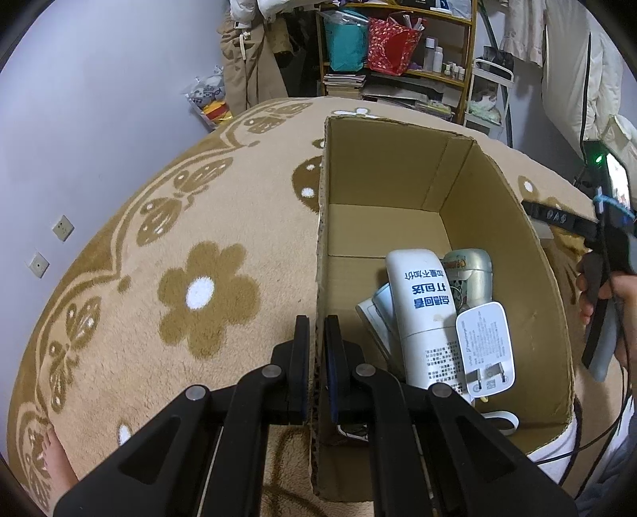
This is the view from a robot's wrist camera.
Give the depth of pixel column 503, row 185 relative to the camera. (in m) 0.143 m
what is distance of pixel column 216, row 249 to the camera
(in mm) 243 mm
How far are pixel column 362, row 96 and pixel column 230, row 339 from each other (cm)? 116.9 cm
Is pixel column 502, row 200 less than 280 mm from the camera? Yep
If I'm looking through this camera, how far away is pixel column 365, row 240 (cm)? 23.7 cm
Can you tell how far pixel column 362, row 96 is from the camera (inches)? 37.7 in
